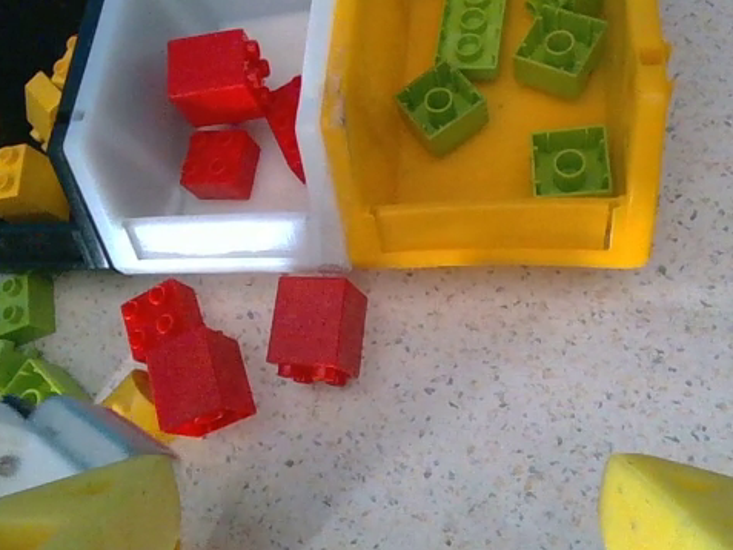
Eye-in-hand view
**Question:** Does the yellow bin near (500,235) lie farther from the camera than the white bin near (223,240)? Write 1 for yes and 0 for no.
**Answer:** 0

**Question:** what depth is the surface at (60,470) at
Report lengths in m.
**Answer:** Looks like 0.15 meters.

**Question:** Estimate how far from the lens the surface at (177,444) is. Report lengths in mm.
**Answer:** 290 millimeters.

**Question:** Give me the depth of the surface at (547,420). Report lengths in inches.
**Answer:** Looks like 10 inches.

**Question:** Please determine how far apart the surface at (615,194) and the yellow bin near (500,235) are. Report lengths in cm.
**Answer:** They're about 5 centimeters apart.

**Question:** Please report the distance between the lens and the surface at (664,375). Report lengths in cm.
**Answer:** The depth is 24 centimeters.

